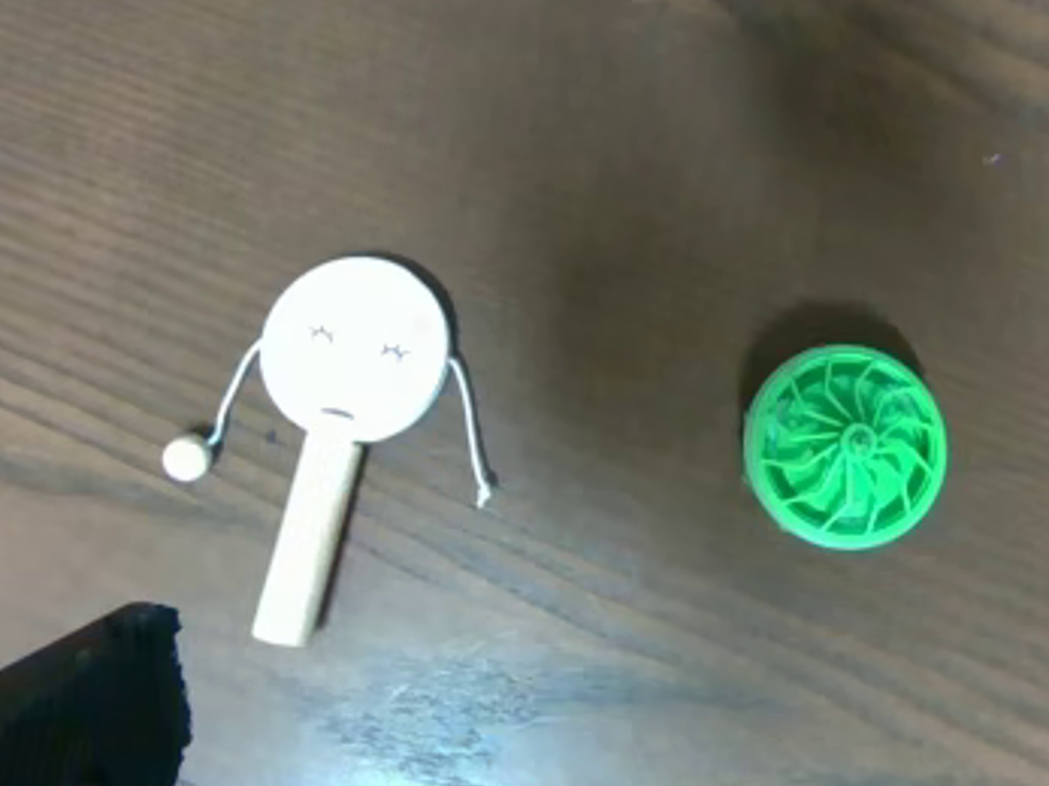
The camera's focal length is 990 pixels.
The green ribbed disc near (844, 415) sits 9.8 in from the camera.
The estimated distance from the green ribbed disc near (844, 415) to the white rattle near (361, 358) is 5.1 in.
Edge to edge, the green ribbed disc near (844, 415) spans 2.0 in.
